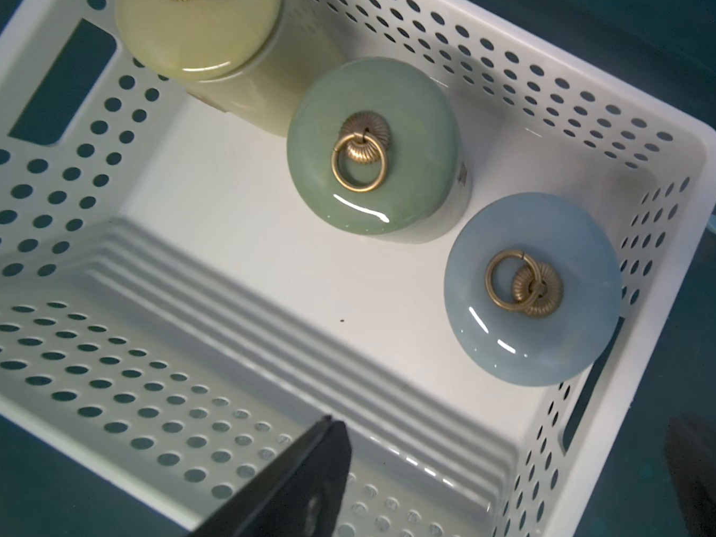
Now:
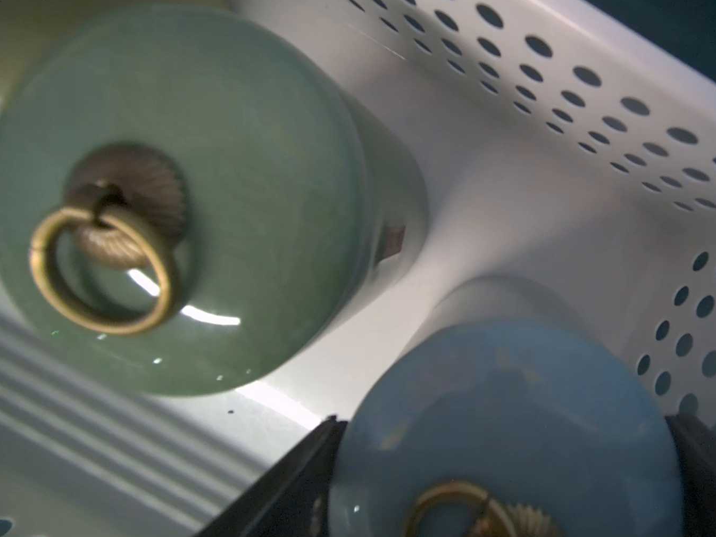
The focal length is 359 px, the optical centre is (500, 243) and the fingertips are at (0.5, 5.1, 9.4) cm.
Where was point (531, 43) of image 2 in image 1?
[533, 69]
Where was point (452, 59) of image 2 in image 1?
[487, 85]
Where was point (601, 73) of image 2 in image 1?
[568, 80]
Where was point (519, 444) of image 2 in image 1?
[540, 234]
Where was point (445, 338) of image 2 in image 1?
[503, 200]
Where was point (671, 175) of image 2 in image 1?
[617, 140]
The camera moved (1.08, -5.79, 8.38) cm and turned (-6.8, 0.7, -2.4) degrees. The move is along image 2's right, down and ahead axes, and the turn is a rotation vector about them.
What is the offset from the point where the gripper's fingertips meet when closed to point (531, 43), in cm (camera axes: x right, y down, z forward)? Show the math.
Match in image 1: (533, 69)
Lens distortion: small, but non-square pixels can throw off triangulation
Estimated depth ≈ 9.1 cm
Right of the camera ≈ 0.8 cm
Down from the camera ≈ -4.7 cm
From the fingertips = (right, down, depth) − fingertips = (0.8, -4.7, 9.1) − (0.5, 5.1, 9.4) = (0.3, -9.8, -0.3) cm
Between the fingers? no
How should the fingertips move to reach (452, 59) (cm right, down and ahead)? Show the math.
Match in image 1: (487, 85)
Lens distortion: small
Corrected for the turn = (487, 85) rotated by (6.8, -0.7, 2.4) degrees = (490, 30)
Parallax in x = 490 − 452 = 38 px
Pixels from centre = 490 − 500 = -10 px
Depth = (focal length × move right − pixels from centre × move ahead) / parallax = (359 × 1.08 − (-10) × 8.38) / 38 = (387.72 − (-83.8)) / 38 = 471.52 / 38 = 12.4 cm
Right of the camera ≈ -1.6 cm
Down from the camera ≈ -5.9 cm
From the fingertips = (right, down, depth) − fingertips = (-1.6, -5.9, 12.4) − (0.5, 5.1, 9.4) = (-2.1, -11.0, 3.0) cm
Between the fingers? no
